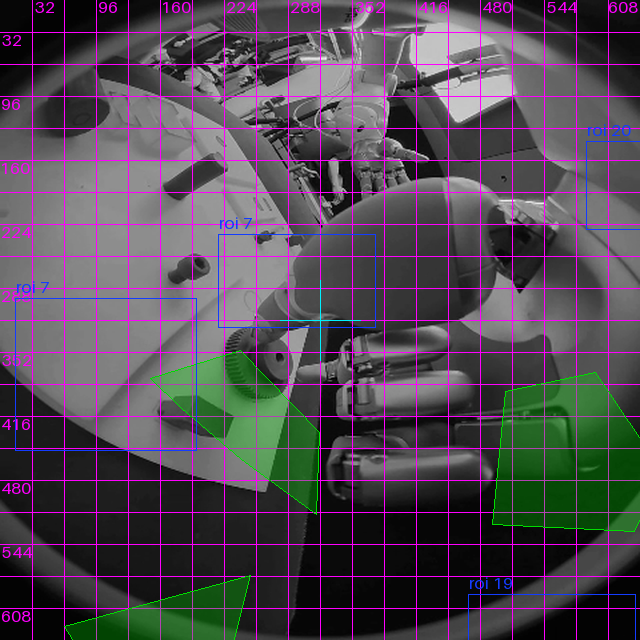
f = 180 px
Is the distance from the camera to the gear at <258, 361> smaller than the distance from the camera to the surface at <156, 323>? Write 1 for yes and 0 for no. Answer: 0
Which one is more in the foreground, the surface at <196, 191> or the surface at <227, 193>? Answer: the surface at <196, 191>
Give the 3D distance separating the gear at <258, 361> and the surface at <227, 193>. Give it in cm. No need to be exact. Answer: 20 cm
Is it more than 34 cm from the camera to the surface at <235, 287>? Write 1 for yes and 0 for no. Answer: 0
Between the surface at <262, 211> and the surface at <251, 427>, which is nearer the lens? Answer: the surface at <251, 427>
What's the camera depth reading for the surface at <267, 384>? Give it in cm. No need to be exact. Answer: 13 cm
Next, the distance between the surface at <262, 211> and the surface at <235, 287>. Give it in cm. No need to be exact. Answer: 16 cm
